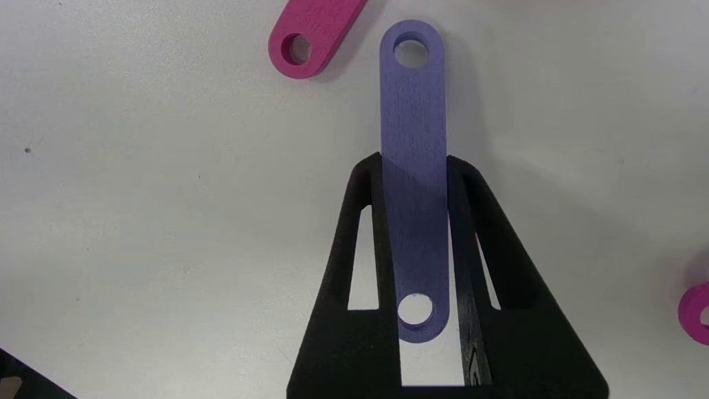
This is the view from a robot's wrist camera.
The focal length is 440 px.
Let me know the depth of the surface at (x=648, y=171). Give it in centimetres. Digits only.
12.8

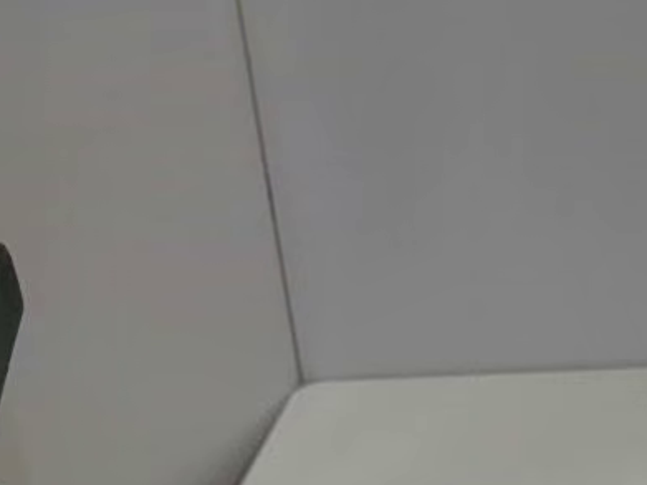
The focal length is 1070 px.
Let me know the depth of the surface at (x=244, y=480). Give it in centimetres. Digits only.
86.8

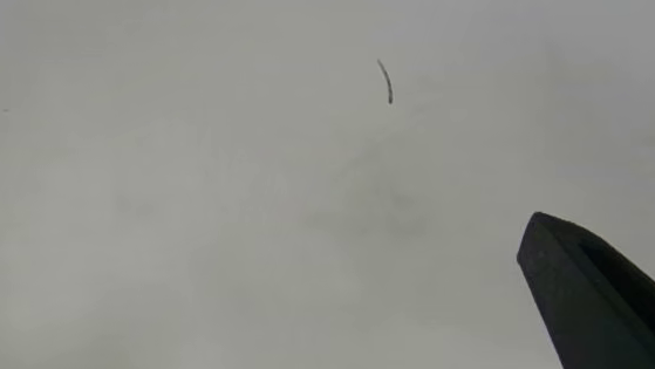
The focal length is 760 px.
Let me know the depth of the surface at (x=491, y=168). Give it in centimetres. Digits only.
41.6

